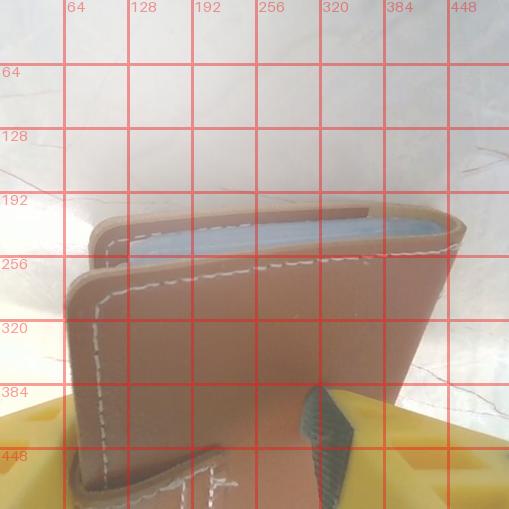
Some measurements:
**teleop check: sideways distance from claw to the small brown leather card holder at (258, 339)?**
Right 0.009 m

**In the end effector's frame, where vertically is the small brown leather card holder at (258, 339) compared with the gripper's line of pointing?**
Up 0.026 m

